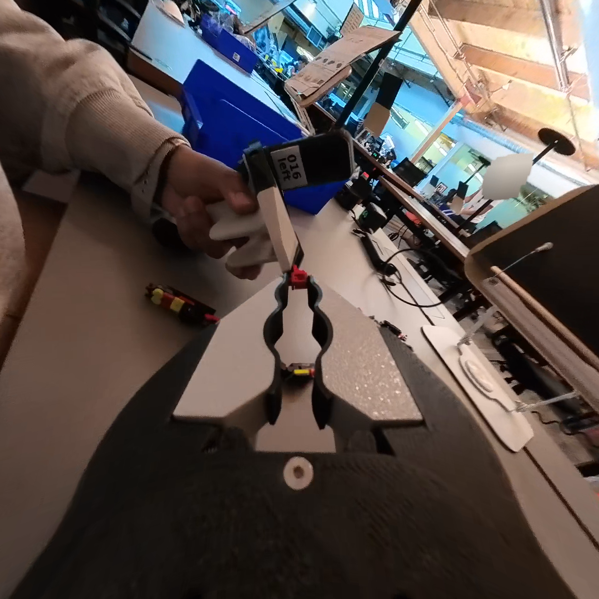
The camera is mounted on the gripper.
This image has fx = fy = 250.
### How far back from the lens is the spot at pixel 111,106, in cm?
roughly 22.3 cm

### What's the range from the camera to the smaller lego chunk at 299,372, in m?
roughly 0.213 m

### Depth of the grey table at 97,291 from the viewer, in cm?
roughly 18.3 cm

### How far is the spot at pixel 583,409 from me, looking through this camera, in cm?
roughly 241.0 cm

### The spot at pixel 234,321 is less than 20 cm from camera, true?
yes

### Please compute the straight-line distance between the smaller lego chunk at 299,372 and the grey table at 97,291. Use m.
roughly 0.165 m

